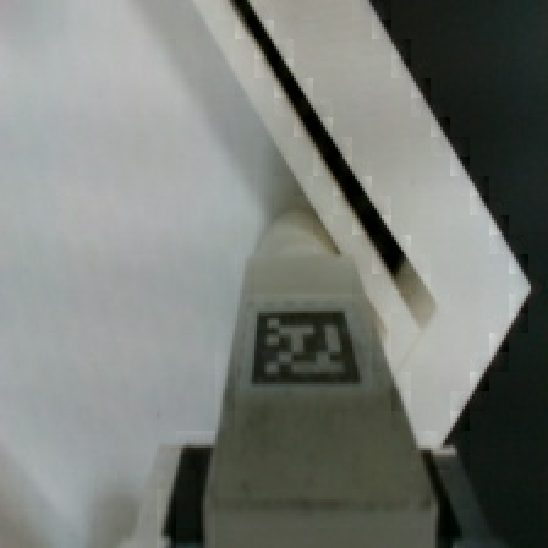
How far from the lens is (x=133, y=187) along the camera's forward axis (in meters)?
0.13

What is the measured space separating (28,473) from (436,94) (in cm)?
16.8

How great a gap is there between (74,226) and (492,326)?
0.443 ft

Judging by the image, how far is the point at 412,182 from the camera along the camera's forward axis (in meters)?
0.11

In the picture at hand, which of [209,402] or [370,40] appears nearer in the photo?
[370,40]

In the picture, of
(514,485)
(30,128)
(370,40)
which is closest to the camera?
(370,40)

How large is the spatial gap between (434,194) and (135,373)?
0.349 feet

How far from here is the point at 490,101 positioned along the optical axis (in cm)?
12.9

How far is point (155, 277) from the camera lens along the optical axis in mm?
136

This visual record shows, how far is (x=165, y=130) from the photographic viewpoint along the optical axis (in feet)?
0.42

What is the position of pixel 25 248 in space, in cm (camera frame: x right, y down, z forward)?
(-8.7, -0.4, 13.4)

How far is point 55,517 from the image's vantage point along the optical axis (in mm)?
151

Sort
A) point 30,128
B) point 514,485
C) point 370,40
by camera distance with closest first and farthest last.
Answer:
point 370,40 < point 30,128 < point 514,485

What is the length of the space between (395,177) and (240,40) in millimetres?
46

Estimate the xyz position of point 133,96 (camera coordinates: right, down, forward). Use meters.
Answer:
(-0.047, -0.032, 0.126)

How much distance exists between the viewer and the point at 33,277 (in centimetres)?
13.6

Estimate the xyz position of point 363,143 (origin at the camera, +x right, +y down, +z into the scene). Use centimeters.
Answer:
(2.3, -1.9, 10.4)

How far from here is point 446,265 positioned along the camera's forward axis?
0.361 ft

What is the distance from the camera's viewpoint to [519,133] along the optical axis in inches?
5.14

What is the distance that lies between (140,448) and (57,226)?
0.05 metres

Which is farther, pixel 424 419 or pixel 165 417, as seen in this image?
pixel 165 417

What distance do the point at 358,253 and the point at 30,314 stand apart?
11.5cm
